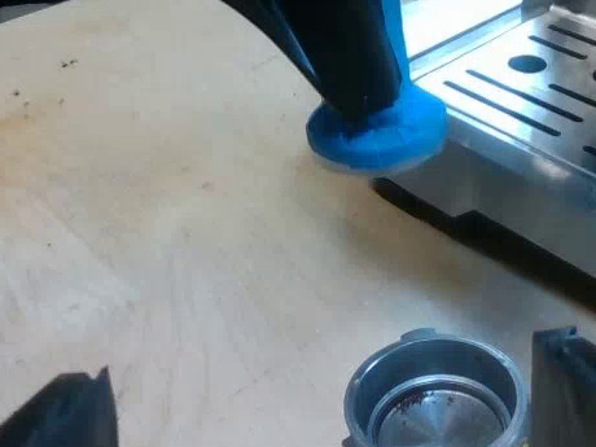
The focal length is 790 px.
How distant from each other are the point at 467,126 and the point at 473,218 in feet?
0.136

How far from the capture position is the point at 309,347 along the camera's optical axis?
13.08 inches

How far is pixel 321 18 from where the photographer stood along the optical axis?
241 mm

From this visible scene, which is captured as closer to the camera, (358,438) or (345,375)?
(358,438)

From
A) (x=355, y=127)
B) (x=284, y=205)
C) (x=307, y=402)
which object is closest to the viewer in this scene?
(x=355, y=127)

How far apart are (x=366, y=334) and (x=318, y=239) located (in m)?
0.068

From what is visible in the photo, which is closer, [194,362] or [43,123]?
[194,362]

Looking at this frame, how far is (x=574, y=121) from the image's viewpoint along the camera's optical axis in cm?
34.7

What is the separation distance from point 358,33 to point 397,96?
0.089 feet

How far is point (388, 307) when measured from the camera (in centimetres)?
34.7

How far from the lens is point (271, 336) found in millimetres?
339

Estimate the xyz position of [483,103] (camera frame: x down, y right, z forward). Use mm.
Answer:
(-56, 86, 365)

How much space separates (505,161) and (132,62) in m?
0.305

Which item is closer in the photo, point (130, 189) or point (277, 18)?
point (277, 18)

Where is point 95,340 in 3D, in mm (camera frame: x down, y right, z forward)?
(51, -88, 346)

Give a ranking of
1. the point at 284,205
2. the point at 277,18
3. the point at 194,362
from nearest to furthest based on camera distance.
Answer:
the point at 277,18
the point at 194,362
the point at 284,205

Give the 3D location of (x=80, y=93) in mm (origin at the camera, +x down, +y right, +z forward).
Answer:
(-84, -141, 520)

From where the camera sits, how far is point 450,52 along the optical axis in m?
0.410

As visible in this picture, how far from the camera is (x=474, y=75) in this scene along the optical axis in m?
0.383

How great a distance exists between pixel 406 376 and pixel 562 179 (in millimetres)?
105

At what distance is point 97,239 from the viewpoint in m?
0.401

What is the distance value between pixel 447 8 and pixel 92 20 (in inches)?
11.28

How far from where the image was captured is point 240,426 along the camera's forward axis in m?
0.304
